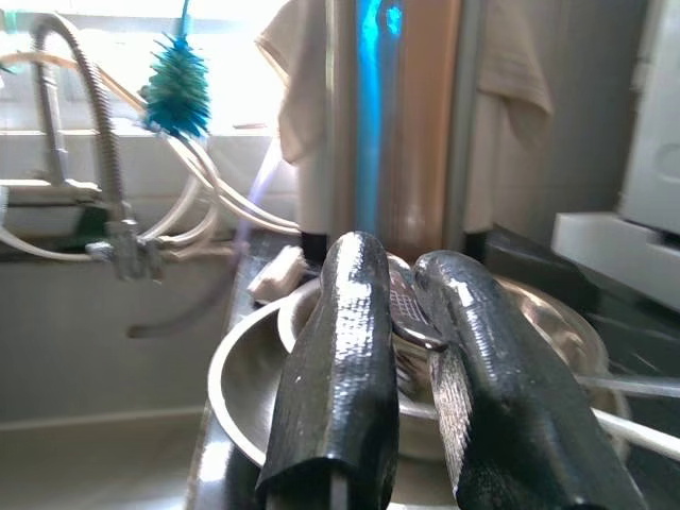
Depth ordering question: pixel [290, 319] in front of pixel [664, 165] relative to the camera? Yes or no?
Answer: yes
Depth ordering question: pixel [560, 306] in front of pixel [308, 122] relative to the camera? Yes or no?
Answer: yes
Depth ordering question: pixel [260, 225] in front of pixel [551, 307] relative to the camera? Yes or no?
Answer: no
